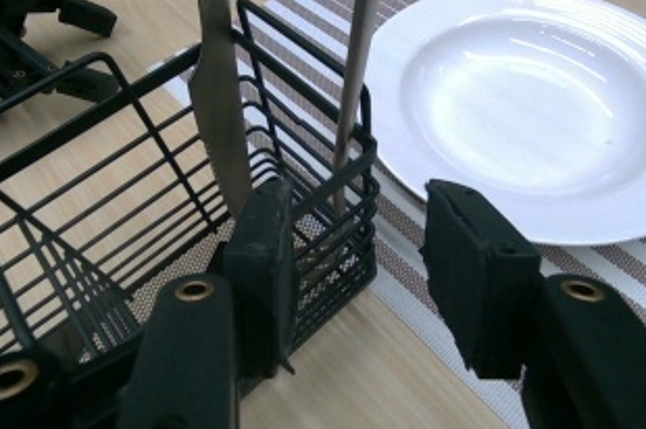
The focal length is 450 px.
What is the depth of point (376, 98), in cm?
27.9
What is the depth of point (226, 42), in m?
0.166
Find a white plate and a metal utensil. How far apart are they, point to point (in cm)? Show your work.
White plate: at (547, 103), depth ≈ 29.8 cm
Metal utensil: at (215, 94), depth ≈ 17.6 cm
Difference in the image plane ≈ 19.1 cm
Depth difference = 29.8 − 17.6 = 12.2 cm
Straight-line distance = √(difference in the image plane² + depth difference²) = √(19.1² + 12.2²) = 22.7 cm
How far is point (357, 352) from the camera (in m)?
0.227
